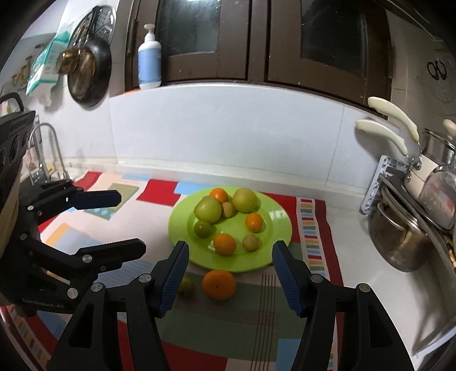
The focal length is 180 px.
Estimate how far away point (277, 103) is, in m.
0.311
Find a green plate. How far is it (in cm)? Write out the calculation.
Location: (182, 219)
Edge pixels: (168, 225), (291, 236)
Apparent size = √((291 − 168)² + (236 − 225)²) = 123 px
True size ≈ 21.2 cm
Distance = focal length × true size ÷ apparent size = 180 × 21.2 ÷ 123 = 31.0 cm
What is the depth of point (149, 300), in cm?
6.4
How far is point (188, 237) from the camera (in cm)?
28.1
